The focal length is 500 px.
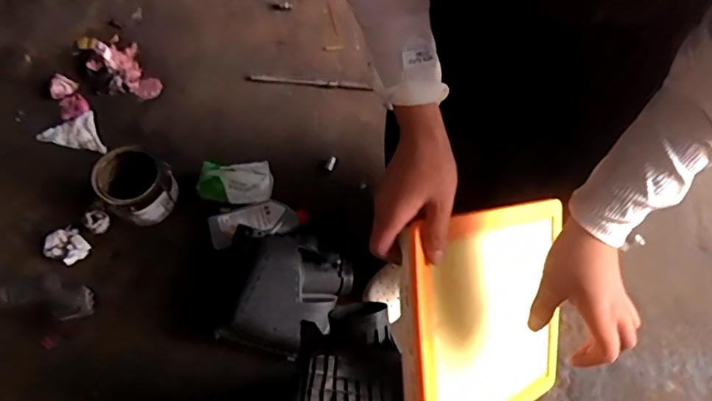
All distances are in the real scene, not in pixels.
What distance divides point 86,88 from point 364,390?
3.968 ft

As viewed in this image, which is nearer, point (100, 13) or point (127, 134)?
point (127, 134)

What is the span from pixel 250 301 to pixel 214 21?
920 mm

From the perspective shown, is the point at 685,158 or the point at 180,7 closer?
the point at 685,158

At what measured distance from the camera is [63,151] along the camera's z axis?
140.3cm

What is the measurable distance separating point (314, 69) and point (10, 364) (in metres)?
1.05

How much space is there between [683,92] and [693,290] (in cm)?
111.8

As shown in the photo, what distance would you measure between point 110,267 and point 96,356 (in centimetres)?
21.1

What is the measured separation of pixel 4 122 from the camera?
1420 millimetres

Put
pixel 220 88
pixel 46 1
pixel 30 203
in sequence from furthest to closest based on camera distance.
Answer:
pixel 46 1 > pixel 220 88 > pixel 30 203

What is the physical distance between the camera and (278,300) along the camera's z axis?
107.1cm

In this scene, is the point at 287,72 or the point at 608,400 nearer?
the point at 608,400

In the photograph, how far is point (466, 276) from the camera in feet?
1.65

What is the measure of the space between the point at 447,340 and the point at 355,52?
44.37 inches

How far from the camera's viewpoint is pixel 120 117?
142.0 centimetres

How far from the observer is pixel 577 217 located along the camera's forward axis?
412mm

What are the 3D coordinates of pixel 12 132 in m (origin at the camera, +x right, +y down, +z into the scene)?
(-0.953, -0.188, 1.428)

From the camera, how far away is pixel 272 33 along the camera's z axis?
1.52 meters

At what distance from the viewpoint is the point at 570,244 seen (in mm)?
414

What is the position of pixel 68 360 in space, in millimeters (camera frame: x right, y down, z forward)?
(-668, 374, 1180)

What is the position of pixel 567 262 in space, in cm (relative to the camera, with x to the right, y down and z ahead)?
(18.0, 5.2, 41.6)

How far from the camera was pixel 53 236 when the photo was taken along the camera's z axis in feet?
4.07

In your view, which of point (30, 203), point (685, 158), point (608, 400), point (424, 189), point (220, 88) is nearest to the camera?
point (685, 158)
